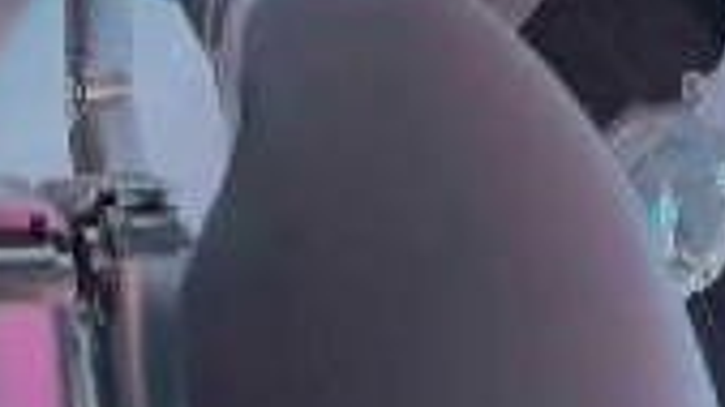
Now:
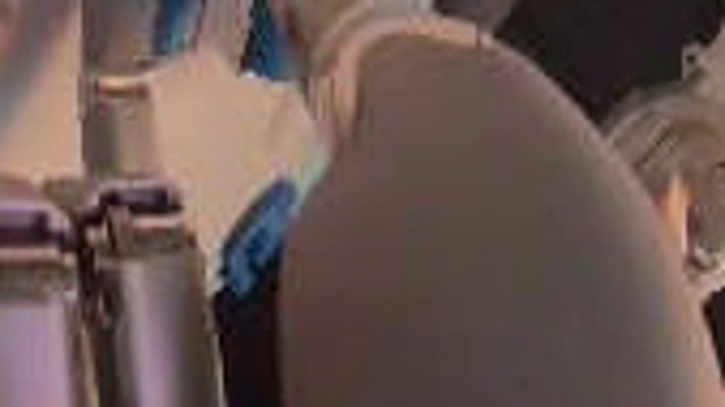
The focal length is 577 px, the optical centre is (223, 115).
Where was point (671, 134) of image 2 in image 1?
[665, 148]
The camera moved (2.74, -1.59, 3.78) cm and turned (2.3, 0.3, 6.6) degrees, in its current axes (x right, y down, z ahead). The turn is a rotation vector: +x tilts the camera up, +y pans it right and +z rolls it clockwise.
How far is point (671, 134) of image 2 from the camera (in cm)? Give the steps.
Match in image 1: (665, 148)
Lens distortion: too large to triangulate
Estimated depth ~ 31.0 cm
